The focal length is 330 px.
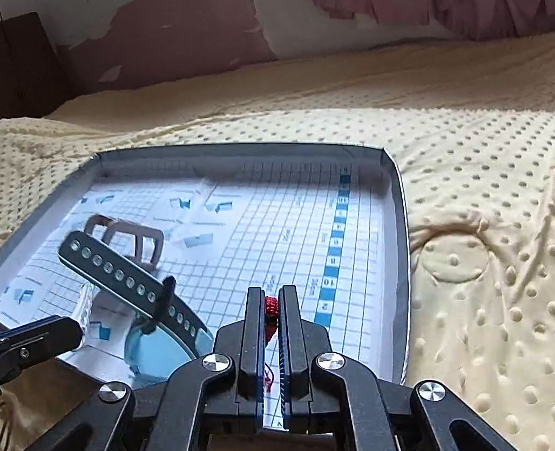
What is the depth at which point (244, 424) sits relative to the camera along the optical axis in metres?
0.07

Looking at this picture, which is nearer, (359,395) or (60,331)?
(359,395)

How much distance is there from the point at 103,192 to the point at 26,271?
0.13 m

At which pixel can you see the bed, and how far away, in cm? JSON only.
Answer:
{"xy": [533, 199], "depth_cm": 22.3}

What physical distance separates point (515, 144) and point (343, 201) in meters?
0.22

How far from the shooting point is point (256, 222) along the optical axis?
0.28m

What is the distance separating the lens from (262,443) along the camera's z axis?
13.5 centimetres

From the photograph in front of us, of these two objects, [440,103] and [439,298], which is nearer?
[439,298]

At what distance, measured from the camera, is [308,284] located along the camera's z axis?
216mm

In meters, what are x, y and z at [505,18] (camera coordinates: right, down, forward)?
(0.736, -0.642, 0.710)

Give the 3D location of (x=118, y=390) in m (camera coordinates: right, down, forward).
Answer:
(-0.037, 0.040, 0.065)

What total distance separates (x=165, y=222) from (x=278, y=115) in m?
0.26

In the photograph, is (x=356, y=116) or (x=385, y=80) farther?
(x=385, y=80)

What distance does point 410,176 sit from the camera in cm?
28.8

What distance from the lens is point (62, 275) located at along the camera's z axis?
0.815 ft

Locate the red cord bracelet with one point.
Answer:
(271, 305)

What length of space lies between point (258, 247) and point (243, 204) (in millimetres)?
61

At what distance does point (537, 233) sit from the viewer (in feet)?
0.64

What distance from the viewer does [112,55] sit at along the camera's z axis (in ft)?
3.40
